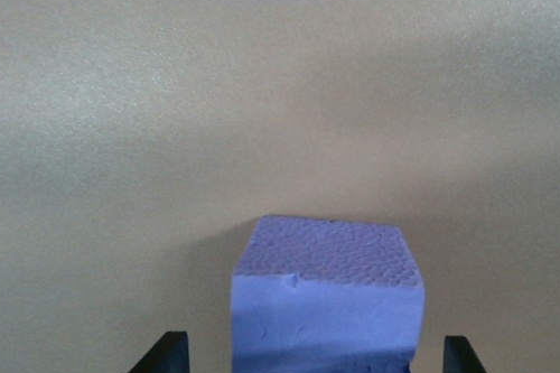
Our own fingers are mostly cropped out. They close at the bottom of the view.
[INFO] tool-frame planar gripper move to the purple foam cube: Right by 0.5 cm, then up by 2.3 cm
